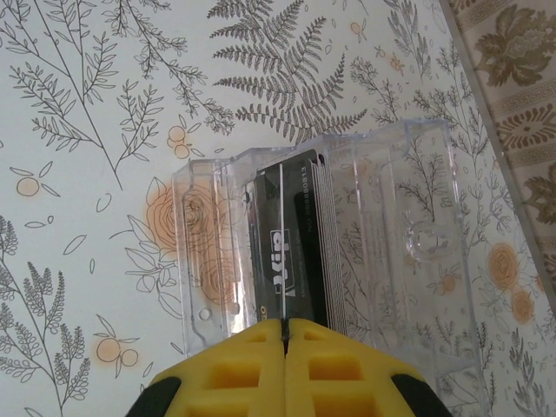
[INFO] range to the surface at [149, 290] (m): 0.18
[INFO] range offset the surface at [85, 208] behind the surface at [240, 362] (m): 0.10
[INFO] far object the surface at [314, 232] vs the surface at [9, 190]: surface at [9, 190]
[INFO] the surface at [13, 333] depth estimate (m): 0.16
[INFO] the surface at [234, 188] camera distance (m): 0.20
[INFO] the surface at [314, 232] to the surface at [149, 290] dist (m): 0.10
